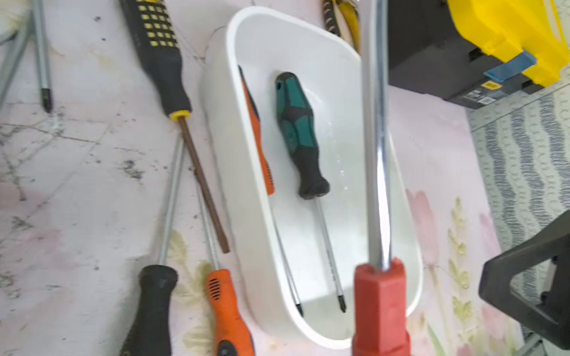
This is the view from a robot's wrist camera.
Comparing the surface at <306, 36> with the surface at <54, 20>, the object at greater depth is the surface at <306, 36>.
The segment joining the surface at <128, 26> and the surface at <220, 253> has a length of 6.3 inches.
The camera is separated from the surface at <128, 26> by 12.5 inches.
The range from the camera to the surface at <459, 272> is 19.7 inches.
The surface at <317, 9> appears at a camera distance of 18.8 inches.
